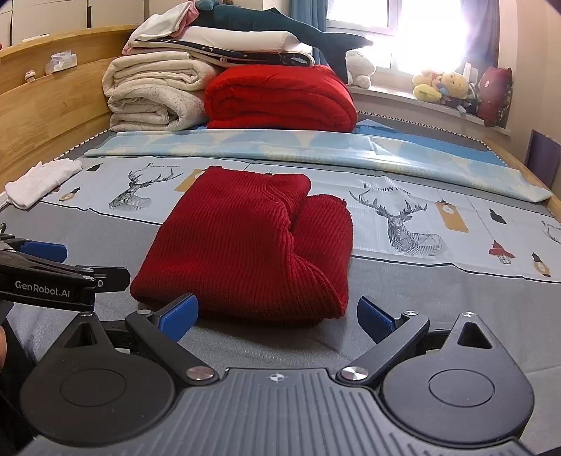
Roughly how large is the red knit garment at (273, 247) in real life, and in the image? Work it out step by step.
True size ≈ 26.8 cm
Endpoints: (155, 237), (350, 255)
Size in the image = √((350 − 155)² + (255 − 237)²) = 196 px
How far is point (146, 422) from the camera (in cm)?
3.7
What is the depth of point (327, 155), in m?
0.712
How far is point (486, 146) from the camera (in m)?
1.034
